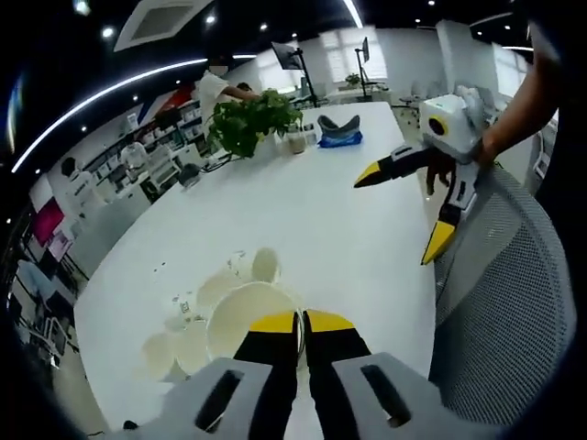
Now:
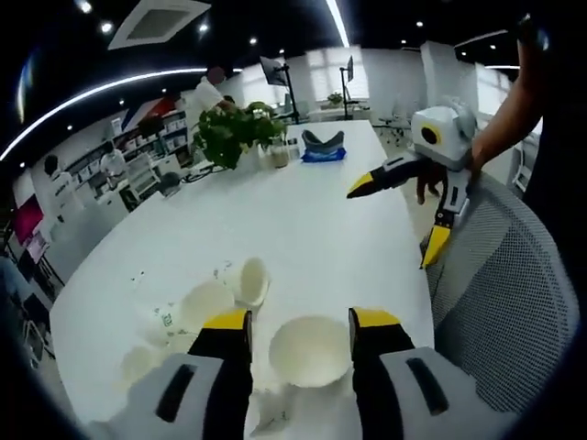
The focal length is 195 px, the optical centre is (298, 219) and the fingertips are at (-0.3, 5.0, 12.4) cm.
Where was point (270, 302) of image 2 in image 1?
[280, 290]
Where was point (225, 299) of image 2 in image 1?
[237, 288]
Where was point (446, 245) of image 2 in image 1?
[451, 240]
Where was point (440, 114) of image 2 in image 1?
[449, 104]
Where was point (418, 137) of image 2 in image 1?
[426, 128]
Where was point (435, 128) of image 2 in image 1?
[442, 120]
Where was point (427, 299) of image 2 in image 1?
[432, 293]
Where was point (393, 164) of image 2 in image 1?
[400, 154]
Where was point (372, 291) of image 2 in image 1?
[378, 282]
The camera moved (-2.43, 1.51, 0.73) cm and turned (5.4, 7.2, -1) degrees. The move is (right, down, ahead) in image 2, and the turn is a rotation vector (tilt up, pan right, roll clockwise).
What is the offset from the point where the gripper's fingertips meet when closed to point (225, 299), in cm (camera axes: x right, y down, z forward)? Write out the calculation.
Same point in image 1: (237, 288)
Lens distortion: large, but it mostly cancels out here
Corrected for the turn = (237, 288) rotated by (-5.4, -7.2, 1) degrees = (204, 312)
Shift in x = 204 − 225 = -21 px
Pixels from centre = 204 − 298 = -94 px
Depth = (focal length × move right − pixels from centre × move ahead) ÷ shift = (195 × (-2.43) − (-94) × 0.73) ÷ (-21) = (-473.85 − (-68.62)) ÷ (-21) = -405.23 ÷ (-21) = 19.3 cm
Right of the camera ≈ -8.1 cm
Down from the camera ≈ 8.9 cm
From the fingertips = (right, down, depth) − fingertips = (-8.1, 8.9, 19.3) − (-0.3, 5.0, 12.4) = (-7.8, 3.9, 6.9) cm
Would the fingertips close on that exact spot? no
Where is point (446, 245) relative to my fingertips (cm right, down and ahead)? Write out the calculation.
Same point in image 1: (451, 240)
Lens distortion: too large to triangulate
Estimated depth ≈ 15.9 cm
Right of the camera ≈ 15.4 cm
Down from the camera ≈ 2.7 cm
From the fingertips = (right, down, depth) − fingertips = (15.4, 2.7, 15.9) − (-0.3, 5.0, 12.4) = (15.7, -2.3, 3.5) cm
Would the fingertips close on that exact spot? no
